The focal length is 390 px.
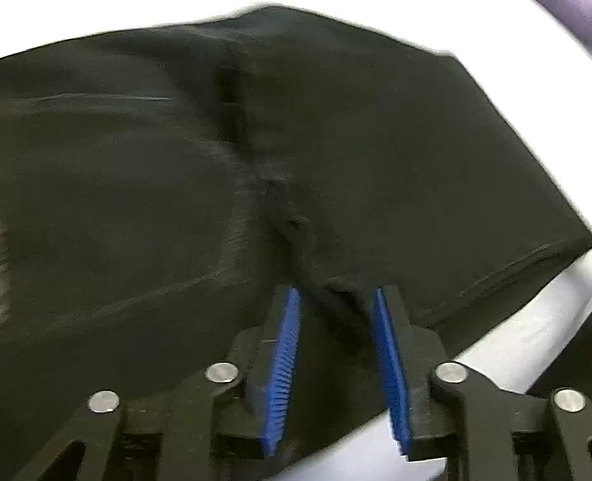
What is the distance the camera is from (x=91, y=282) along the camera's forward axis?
0.146 metres

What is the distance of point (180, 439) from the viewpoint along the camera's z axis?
66 millimetres

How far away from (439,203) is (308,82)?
0.386ft

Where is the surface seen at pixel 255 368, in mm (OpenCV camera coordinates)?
(-10, 31, 91)

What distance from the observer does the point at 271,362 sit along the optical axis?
93 mm

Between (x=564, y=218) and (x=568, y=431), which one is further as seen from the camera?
(x=564, y=218)

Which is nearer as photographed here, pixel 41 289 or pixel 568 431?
pixel 568 431

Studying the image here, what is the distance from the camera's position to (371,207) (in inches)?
8.63

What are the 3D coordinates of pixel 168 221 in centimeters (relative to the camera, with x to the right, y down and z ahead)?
(-5.9, -0.8, 17.5)

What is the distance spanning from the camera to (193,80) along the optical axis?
0.727 ft

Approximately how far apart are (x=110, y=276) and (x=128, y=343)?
1.14 inches

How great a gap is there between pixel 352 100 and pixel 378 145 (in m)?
0.039

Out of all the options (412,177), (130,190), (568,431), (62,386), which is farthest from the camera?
(412,177)

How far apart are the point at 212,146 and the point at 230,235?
55 millimetres

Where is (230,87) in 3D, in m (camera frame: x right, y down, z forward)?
(-0.042, -0.092, 0.226)

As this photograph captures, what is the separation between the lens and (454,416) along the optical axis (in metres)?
0.071

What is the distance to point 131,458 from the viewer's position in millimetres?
71

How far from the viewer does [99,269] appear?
15.0cm

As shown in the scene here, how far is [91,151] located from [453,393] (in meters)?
0.185

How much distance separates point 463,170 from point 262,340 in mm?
216

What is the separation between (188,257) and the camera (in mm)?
171

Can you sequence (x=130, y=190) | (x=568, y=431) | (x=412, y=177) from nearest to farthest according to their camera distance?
(x=568, y=431)
(x=130, y=190)
(x=412, y=177)
